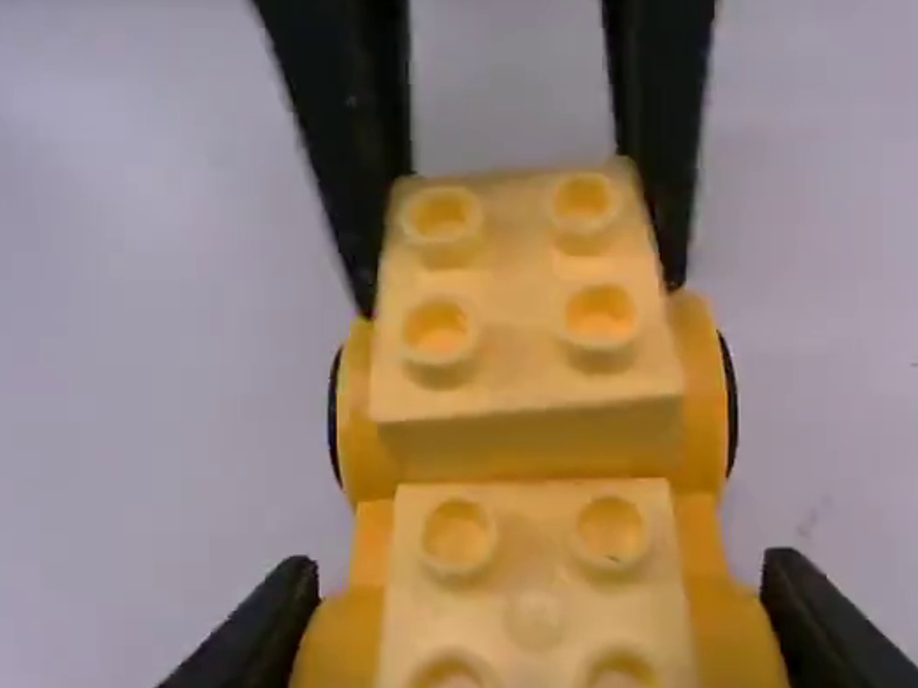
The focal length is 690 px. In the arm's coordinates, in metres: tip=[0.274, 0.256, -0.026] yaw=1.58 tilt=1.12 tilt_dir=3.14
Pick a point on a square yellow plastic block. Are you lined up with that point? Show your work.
Square yellow plastic block: at (520, 251)
Going straight down, the gripper lands at: (553, 597)
Gap right in the picture ≈ -0.004 m
Gap up in the picture ≈ 0.029 m
Picture right, in the arm's axes = (cos(yaw), sin(yaw)) = (cos(1.58), sin(1.58)) = (-0.009, 1.000)
Picture up, in the arm's axes = (-sin(yaw), cos(yaw)) = (-1.000, -0.009)
Move = gap right · picture right + gap up · picture up = -0.004 · (-0.009, 1.000) + 0.029 · (-1.000, -0.009) = (-0.029, -0.004) m
Target = tip + move = (0.274, 0.256) + (-0.029, -0.004) = (0.245, 0.252) m
Distance to move = √((-0.029)² + (-0.004)²) = 0.029 m
Lined up (within 0.02 m)? 0.029 ≥ 0.02, so no
